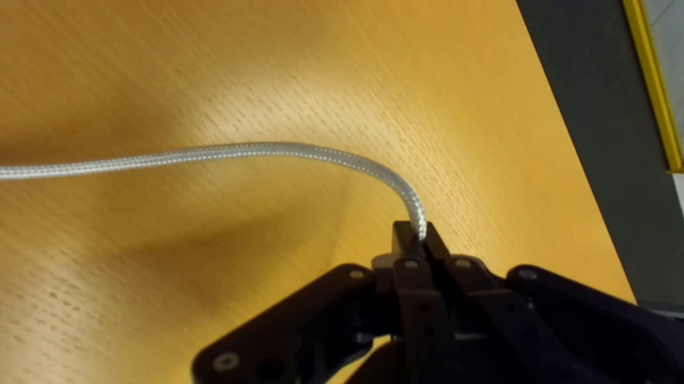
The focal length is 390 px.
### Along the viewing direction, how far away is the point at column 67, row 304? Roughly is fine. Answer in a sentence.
The depth is 190 mm.

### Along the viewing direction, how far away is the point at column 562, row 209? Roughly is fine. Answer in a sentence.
The depth is 361 mm.

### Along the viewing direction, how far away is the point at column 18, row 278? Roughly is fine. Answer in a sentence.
The depth is 179 mm.

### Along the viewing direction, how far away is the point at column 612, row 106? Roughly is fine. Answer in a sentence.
The depth is 1799 mm.

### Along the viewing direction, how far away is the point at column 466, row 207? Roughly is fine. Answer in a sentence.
The depth is 305 mm.

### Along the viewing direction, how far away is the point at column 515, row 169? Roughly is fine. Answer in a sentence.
The depth is 325 mm.

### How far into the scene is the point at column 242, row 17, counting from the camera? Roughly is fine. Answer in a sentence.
It's about 209 mm away.

